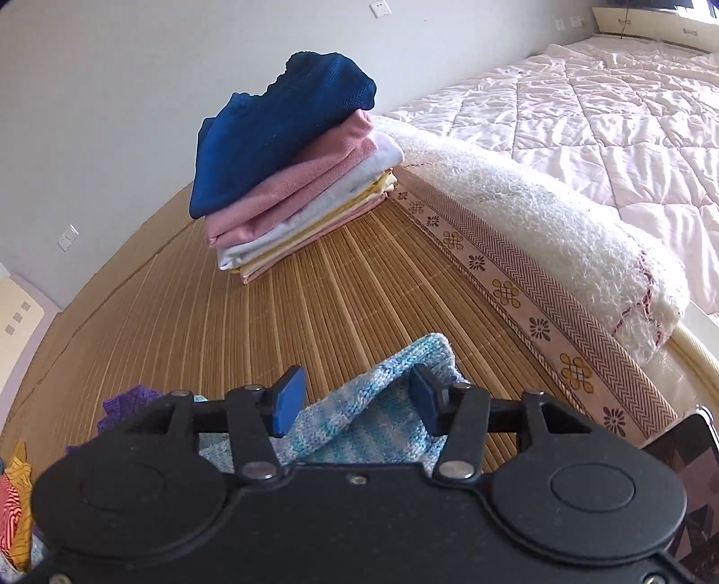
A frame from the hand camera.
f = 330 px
What depth does the camera see pixel x=226, y=298 at? Answer in inches.
12.8 inches
What depth does the camera see pixel x=429, y=127 at? Answer in inches.
47.0 inches
What depth does the camera see pixel x=460, y=19 at? Answer in inches.
50.4 inches
What depth does the camera see pixel x=240, y=152 at? Answer in inches.
10.9 inches
What depth does the camera see pixel x=552, y=119 at? Answer in inches.
32.9 inches
What depth does the camera see pixel x=605, y=298 at? Answer in inches.
5.3 inches
